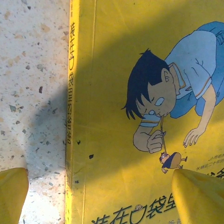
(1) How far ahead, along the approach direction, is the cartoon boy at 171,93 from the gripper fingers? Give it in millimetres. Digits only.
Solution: 33
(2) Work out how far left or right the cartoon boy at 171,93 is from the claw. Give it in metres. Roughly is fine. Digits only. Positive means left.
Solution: -0.04
